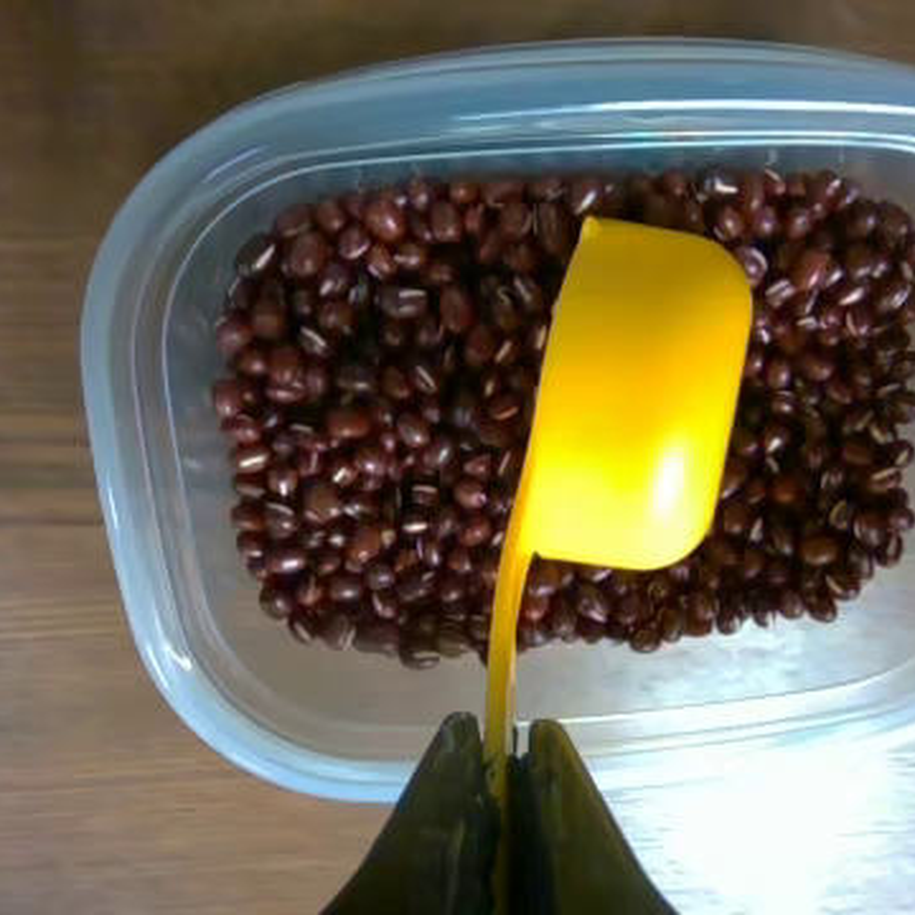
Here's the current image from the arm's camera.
### Given the gripper's current pointing direction, how far ahead of the fingertips is the bowl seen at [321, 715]?
Around 99 mm to go.

### My fingers vs the bowl: how far apart, left to right?
Maybe 52 mm left.

